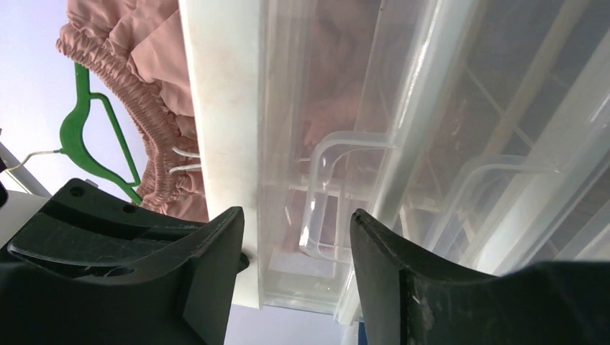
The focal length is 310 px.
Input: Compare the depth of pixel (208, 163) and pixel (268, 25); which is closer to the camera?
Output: Pixel (268, 25)
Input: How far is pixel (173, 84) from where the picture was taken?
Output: Approx. 0.325 meters
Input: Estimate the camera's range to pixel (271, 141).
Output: Approx. 0.151 meters
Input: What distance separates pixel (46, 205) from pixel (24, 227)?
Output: Approx. 0.019 meters
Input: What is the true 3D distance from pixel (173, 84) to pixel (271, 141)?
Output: Approx. 0.225 meters
